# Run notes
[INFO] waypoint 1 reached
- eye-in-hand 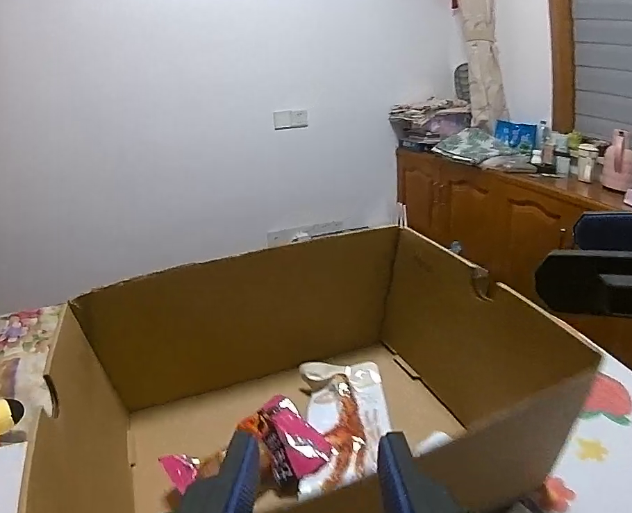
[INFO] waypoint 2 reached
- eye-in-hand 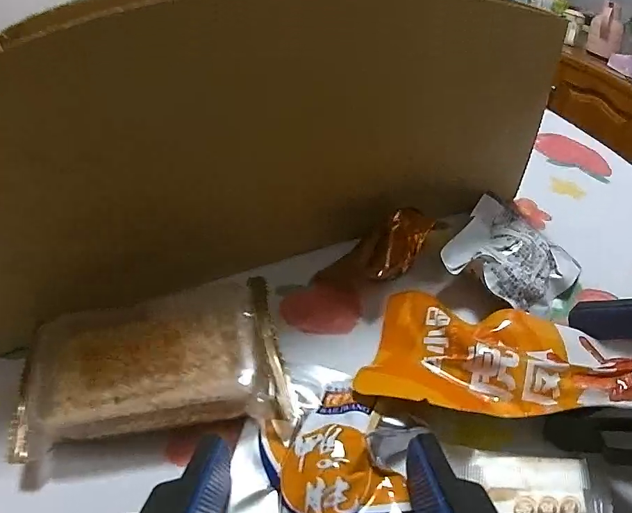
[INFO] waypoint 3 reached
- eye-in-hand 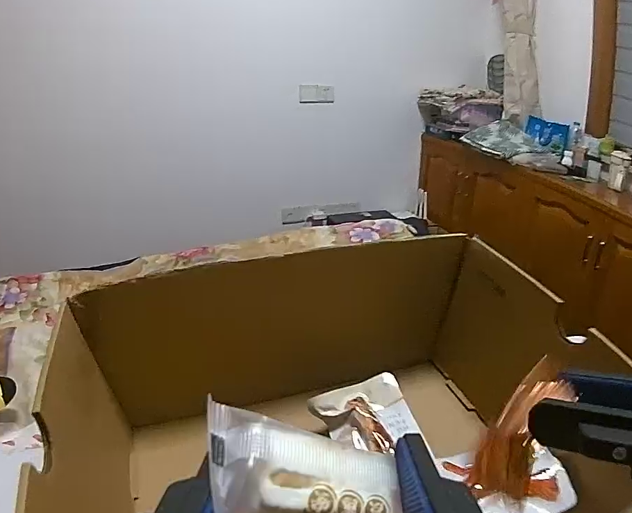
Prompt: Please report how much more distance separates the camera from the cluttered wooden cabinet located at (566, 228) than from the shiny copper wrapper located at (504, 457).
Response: 4.0 feet.

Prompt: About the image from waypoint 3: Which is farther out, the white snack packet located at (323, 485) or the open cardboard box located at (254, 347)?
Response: The open cardboard box.

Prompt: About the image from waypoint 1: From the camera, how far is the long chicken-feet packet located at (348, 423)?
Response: 1.0 feet.

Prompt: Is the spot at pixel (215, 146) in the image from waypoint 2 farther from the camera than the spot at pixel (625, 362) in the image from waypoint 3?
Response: No.

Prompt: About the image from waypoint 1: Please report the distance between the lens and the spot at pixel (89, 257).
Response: 6.1 feet.

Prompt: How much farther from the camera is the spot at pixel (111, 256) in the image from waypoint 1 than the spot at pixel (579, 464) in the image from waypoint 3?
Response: 5.6 feet.

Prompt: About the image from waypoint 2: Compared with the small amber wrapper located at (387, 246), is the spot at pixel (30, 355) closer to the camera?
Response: Yes.

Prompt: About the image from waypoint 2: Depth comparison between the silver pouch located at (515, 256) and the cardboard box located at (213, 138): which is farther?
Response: The silver pouch.

